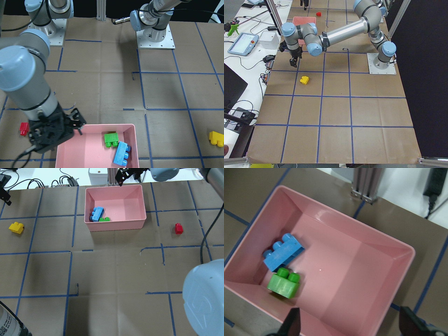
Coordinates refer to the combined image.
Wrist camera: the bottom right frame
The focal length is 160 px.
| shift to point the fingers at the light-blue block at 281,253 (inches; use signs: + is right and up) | [-5.8, 1.2] |
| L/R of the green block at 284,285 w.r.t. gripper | left |
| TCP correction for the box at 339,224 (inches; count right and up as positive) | [-0.2, 4.0] |
